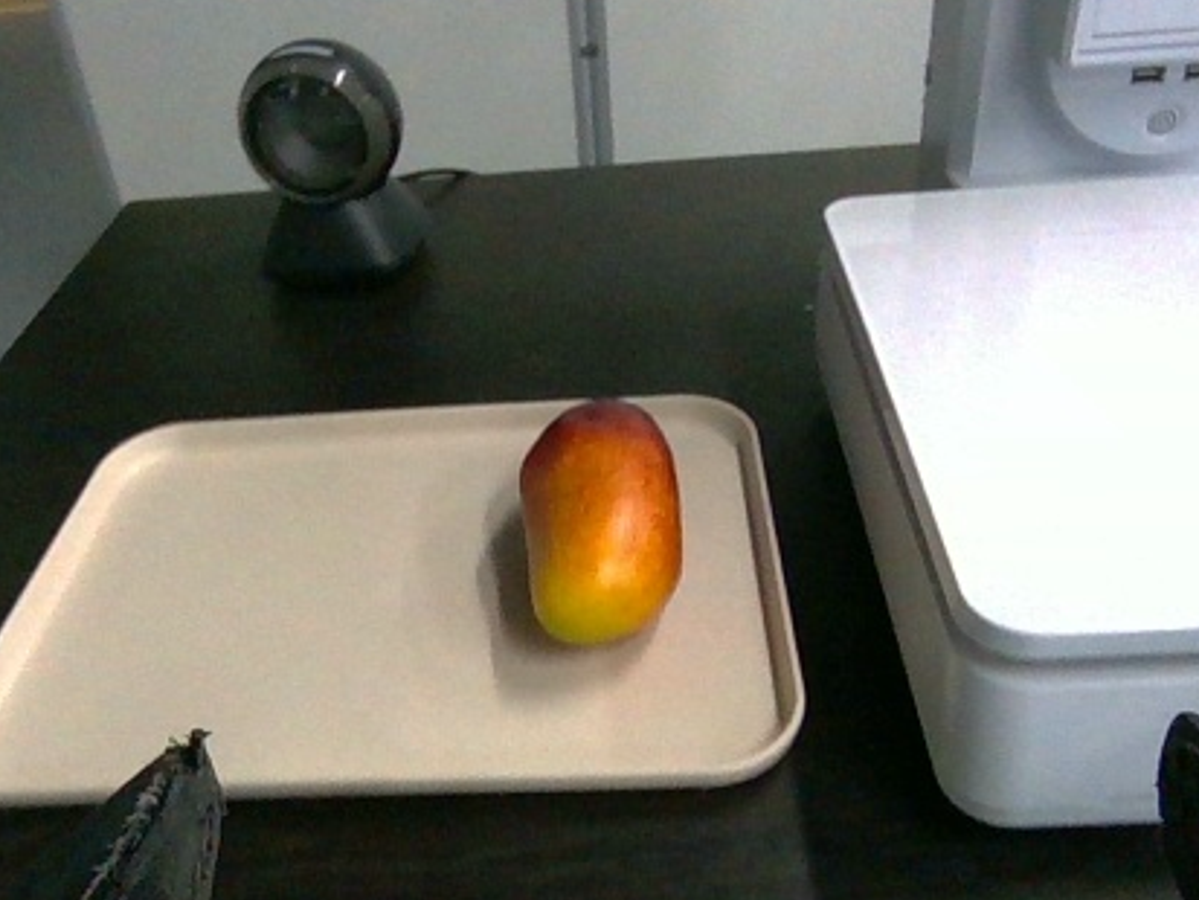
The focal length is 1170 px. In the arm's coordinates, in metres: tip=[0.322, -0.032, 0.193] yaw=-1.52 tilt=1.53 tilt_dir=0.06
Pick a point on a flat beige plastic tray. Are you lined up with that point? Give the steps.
Flat beige plastic tray: at (256, 643)
Spot straight below the gripper: below the picture
Offset right in the picture: about -0.144 m
Offset up in the picture: about 0.271 m
Picture right, in the arm's axes = (cos(yaw), sin(yaw)) = (cos(-1.52), sin(-1.52)) = (0.051, -0.999)
Picture up, in the arm's axes = (-sin(yaw), cos(yaw)) = (0.999, 0.051)
Move = offset right * picture right + offset up * picture up = -0.144 * (0.051, -0.999) + 0.271 * (0.999, 0.051) = (0.263, 0.158) m
Target = tip + move = (0.322, -0.032) + (0.263, 0.158) = (0.585, 0.126) m
Distance to move = sqrt(0.263^2 + 0.158^2) = 0.307 m
Lined up (within 0.02 m)? 0.307 >= 0.02, so no
